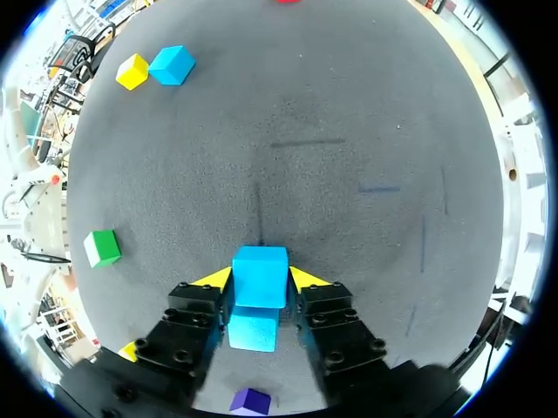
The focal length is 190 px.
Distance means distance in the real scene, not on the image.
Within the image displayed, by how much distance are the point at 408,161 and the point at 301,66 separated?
4.54 inches

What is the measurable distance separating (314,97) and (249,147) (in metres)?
0.063

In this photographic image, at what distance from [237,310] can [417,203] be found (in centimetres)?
14.6

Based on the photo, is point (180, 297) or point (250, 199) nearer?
point (180, 297)

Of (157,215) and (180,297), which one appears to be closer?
(180,297)

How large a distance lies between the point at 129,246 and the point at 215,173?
0.116 meters

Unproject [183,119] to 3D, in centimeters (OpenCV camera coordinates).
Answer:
(-7.1, -7.1, 13.4)

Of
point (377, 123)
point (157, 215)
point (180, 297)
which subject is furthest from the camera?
point (157, 215)

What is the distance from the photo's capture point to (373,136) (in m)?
0.113

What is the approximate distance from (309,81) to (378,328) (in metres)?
0.211

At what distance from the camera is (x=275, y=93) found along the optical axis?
12.3 centimetres

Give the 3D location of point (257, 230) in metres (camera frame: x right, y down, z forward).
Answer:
(-0.007, 0.018, 0.123)

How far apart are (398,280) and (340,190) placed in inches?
3.44

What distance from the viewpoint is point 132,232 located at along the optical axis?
0.454 feet

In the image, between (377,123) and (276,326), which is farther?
(377,123)

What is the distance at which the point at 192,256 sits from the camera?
0.421 ft

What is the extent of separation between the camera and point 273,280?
0.297 feet

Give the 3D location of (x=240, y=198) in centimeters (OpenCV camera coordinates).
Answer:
(-1.8, -0.3, 12.5)

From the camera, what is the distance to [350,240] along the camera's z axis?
114mm

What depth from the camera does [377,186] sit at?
0.112 metres

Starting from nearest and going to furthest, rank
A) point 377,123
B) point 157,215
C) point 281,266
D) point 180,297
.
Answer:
point 180,297 → point 281,266 → point 377,123 → point 157,215

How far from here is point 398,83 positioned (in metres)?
0.109

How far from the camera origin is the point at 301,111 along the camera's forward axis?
0.396ft
